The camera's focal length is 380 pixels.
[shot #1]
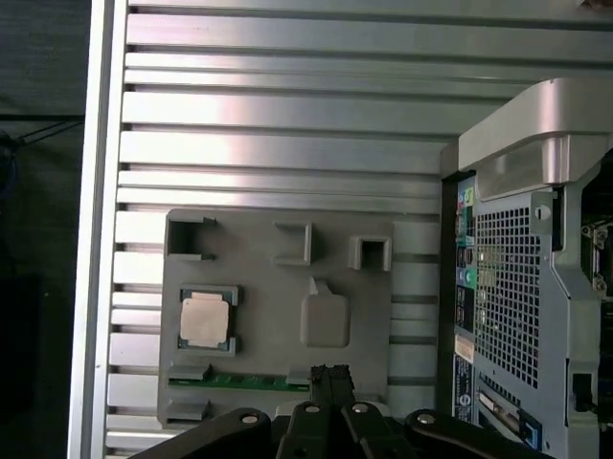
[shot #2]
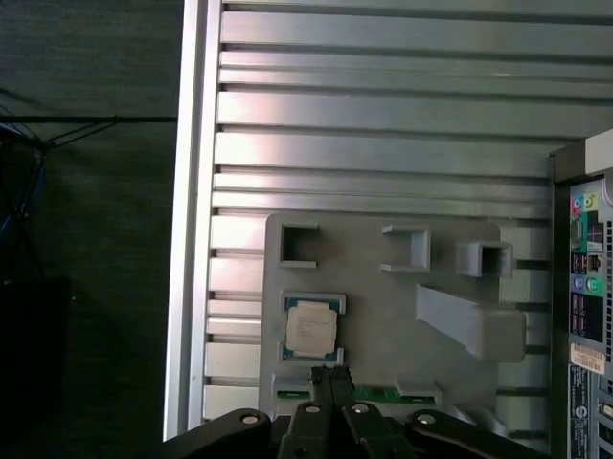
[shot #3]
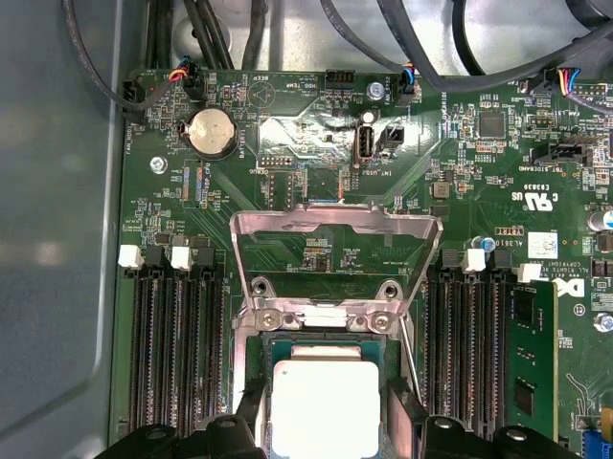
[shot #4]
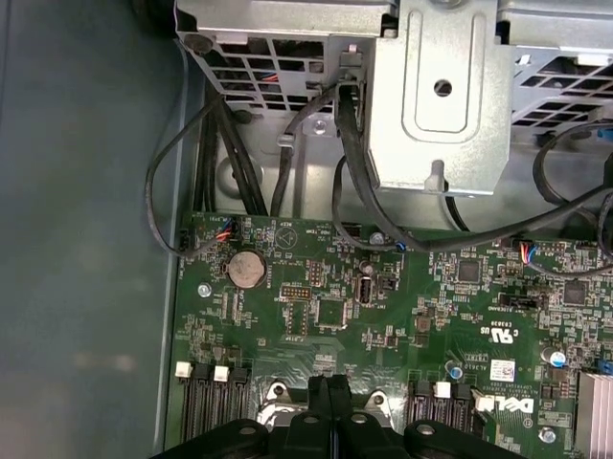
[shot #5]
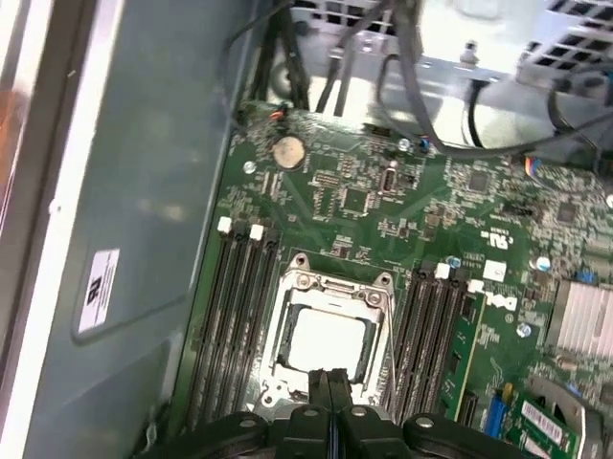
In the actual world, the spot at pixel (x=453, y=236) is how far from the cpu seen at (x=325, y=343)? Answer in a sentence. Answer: Going straight from the spot at pixel (x=453, y=236) to the cpu seen at (x=325, y=343) covers 0.105m.
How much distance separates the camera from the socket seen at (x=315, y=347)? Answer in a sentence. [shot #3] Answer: The socket seen at (x=315, y=347) lies at roughly 0.155m from the camera.
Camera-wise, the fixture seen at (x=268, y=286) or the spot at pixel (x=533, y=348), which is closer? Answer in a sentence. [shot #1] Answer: From the camera's viewpoint, the closer of the fixture seen at (x=268, y=286) and the spot at pixel (x=533, y=348) is the spot at pixel (x=533, y=348).
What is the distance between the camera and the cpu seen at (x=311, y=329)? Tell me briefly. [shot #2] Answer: The cpu seen at (x=311, y=329) is at a depth of 0.334m.
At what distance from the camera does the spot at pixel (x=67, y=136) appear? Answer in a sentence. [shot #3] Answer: The distance between the lens and the spot at pixel (x=67, y=136) is 0.132m.
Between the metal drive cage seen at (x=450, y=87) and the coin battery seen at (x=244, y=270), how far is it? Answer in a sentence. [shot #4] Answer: A string stretched from the coin battery seen at (x=244, y=270) to the metal drive cage seen at (x=450, y=87) would measure 0.134m.
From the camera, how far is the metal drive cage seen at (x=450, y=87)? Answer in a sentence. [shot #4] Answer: From the lens, the metal drive cage seen at (x=450, y=87) is about 0.131m away.
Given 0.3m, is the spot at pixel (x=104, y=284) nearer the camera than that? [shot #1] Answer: Nope
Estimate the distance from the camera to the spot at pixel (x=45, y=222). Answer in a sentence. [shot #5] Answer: Seen from the camera, the spot at pixel (x=45, y=222) lies at a depth of 0.101m.
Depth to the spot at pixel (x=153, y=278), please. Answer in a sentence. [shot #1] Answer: Along the camera's viewing axis, the spot at pixel (x=153, y=278) is 0.372m out.
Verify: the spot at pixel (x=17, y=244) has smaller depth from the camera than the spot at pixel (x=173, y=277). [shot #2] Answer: Nope
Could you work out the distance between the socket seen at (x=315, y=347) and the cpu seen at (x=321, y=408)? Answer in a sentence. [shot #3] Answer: The socket seen at (x=315, y=347) and the cpu seen at (x=321, y=408) are 0.023m apart.
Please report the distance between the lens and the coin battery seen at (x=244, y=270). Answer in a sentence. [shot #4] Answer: Along the camera's viewing axis, the coin battery seen at (x=244, y=270) is 0.209m out.
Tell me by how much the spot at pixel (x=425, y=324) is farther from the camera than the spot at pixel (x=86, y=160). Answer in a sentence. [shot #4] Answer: The additional distance from the camera to the spot at pixel (x=425, y=324), beyond the spot at pixel (x=86, y=160), is 0.080m.
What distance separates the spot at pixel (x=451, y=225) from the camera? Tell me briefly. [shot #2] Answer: The spot at pixel (x=451, y=225) sits 0.354m from the camera.
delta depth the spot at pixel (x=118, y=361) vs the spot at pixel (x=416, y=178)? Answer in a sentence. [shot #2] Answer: Relative to the spot at pixel (x=416, y=178), the spot at pixel (x=118, y=361) is further back by 0.827m.
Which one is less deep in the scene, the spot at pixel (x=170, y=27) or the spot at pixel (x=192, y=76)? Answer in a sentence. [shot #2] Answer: Of the spot at pixel (x=170, y=27) and the spot at pixel (x=192, y=76), the lower depth value goes to the spot at pixel (x=192, y=76).
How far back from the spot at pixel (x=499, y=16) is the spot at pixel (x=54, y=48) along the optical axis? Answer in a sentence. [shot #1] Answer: Behind the spot at pixel (x=499, y=16), at a greater camera distance, sits the spot at pixel (x=54, y=48), by 0.888m.
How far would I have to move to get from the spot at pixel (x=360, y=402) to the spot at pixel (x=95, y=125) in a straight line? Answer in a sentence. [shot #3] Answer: Going straight from the spot at pixel (x=360, y=402) to the spot at pixel (x=95, y=125) covers 0.151m.
